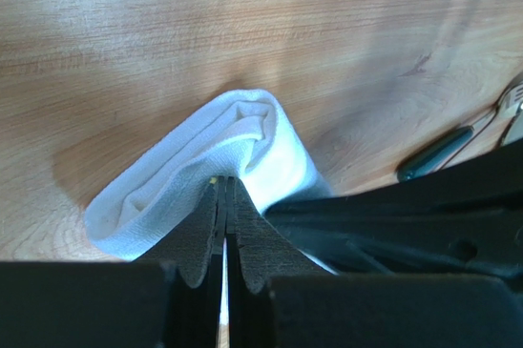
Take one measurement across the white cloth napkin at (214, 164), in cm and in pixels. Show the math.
Physical span ≈ 8.2 cm
Edge pixels: (90, 204), (298, 137)
Span in the image = √((298 − 90)² + (204 − 137)²) = 219 px
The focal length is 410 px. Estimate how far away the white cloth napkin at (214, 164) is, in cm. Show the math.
Distance from the camera = focal length × physical span ÷ span in the image = 410 × 8.2 ÷ 219 = 15.4 cm
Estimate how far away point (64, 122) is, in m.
0.12
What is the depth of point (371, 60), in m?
0.20
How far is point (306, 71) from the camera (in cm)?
17.3
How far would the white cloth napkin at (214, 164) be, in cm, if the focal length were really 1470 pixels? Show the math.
Distance from the camera = focal length × physical span ÷ span in the image = 1470 × 8.2 ÷ 219 = 55.0 cm
